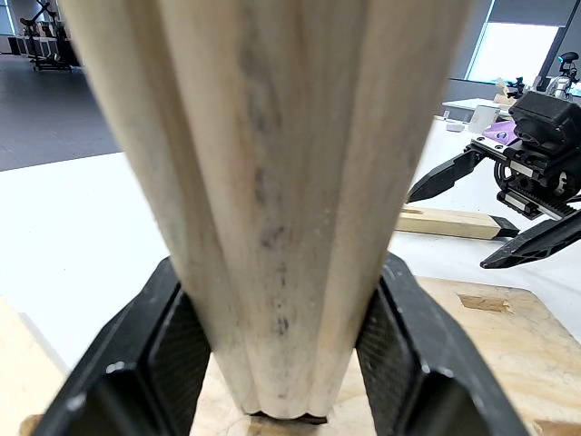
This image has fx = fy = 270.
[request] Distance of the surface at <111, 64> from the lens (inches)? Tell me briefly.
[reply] Depth: 2.2 in.
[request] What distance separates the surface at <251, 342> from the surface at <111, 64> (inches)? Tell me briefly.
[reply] Close to 2.7 in.
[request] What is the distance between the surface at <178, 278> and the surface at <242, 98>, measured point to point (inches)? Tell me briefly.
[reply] The distance is about 1.7 in.
